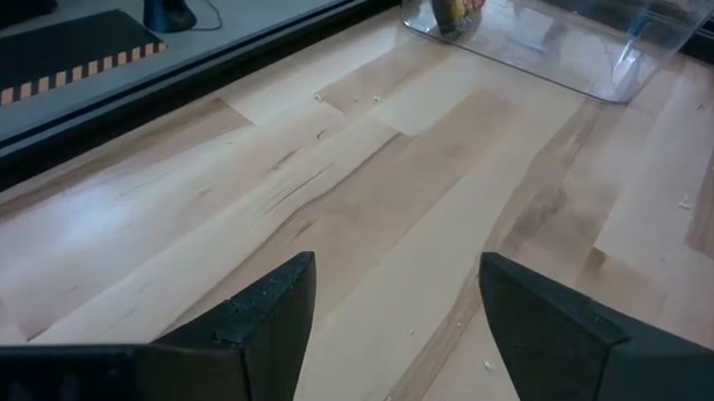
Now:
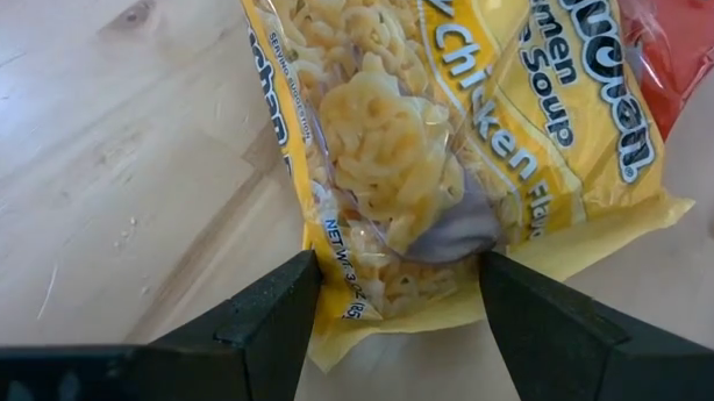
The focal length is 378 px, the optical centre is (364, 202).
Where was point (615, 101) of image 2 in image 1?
out of view
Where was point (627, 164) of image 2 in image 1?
out of view
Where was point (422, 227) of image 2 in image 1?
out of view
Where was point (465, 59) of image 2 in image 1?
out of view
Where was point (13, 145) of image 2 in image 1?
out of view
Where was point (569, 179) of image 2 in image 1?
out of view
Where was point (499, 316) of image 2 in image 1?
on the gripper
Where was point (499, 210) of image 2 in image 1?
out of view
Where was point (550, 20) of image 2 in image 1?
out of view
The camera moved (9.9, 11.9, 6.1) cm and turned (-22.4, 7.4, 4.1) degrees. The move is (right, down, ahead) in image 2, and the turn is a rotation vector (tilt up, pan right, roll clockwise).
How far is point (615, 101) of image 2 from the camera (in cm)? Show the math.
In image 1: out of view, so can't triangulate
Estimated depth ~ 9.8 cm
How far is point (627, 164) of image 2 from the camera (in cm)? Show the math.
In image 1: out of view, so can't triangulate
Estimated depth ~ 10.0 cm
